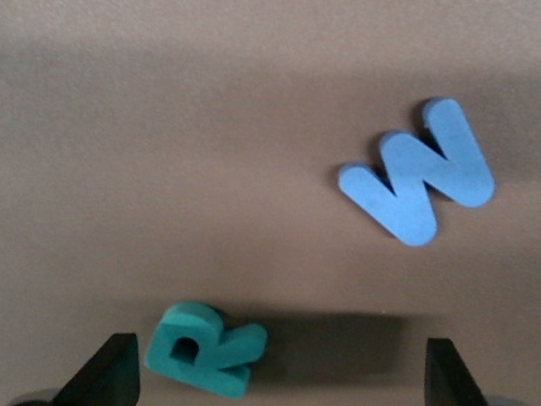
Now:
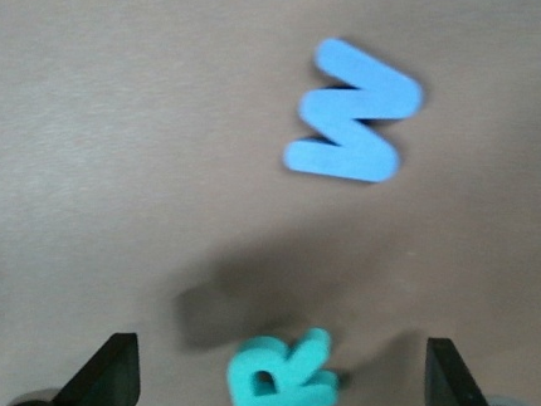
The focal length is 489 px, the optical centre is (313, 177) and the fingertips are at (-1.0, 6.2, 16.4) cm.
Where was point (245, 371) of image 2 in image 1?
[175, 330]
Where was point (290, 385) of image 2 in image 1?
[208, 363]
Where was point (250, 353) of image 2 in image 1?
[188, 317]
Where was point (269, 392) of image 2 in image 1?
[185, 360]
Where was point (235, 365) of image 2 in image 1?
[168, 319]
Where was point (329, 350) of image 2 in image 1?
[262, 351]
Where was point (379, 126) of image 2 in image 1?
[435, 196]
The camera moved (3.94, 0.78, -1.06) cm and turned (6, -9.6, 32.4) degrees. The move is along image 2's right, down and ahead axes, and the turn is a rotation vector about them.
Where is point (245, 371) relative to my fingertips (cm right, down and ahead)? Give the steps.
Same point in image 1: (175, 330)
Lens distortion: small
With the camera's turn undone = (175, 330) rotated by (-6, 9.6, -32.4) degrees = (371, 412)
Parallax in x = 371 - 245 = 126 px
Pixels from centre = 371 - 313 = 58 px
Depth = (focal length · move right - pixels from centre · move ahead) / parallax = (489 · 3.94 - 58 · (-1.06)) / 126 = (1926.66 - (-61.48)) / 126 = 1988.14 / 126 = 15.8 cm
Right of the camera = (x - centre x) · depth / focal length = (245 - 313) · 15.8 / 489 = -2.2 cm
Down from the camera = (y - centre y) · depth / focal length = (371 - 177) · 15.8 / 489 = 6.3 cm
Offset = (right, down, depth) - fingertips = (-2.2, 6.3, 15.8) - (-1.0, 6.2, 16.4) = (-1.2, 0.1, -0.6) cm
Would closing now pinch that exact spot? yes
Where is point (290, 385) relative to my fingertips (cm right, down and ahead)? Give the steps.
Same point in image 1: (208, 363)
Lens distortion: small
With the camera's turn undone = (208, 363) rotated by (-6, 9.6, -32.4) degrees = (419, 427)
Parallax in x = 419 - 290 = 129 px
Pixels from centre = 419 - 313 = 106 px
Depth = (focal length · move right - pixels from centre · move ahead) / parallax = (489 · 3.94 - 106 · (-1.06)) / 129 = (1926.66 - (-112.36)) / 129 = 2039.02 / 129 = 15.8 cm
Right of the camera = (x - centre x) · depth / focal length = (290 - 313) · 15.8 / 489 = -0.7 cm
Down from the camera = (y - centre y) · depth / focal length = (385 - 177) · 15.8 / 489 = 6.7 cm
Offset = (right, down, depth) - fingertips = (-0.7, 6.7, 15.8) - (-1.0, 6.2, 16.4) = (0.3, 0.5, -0.6) cm
Would closing now pinch that exact spot? yes
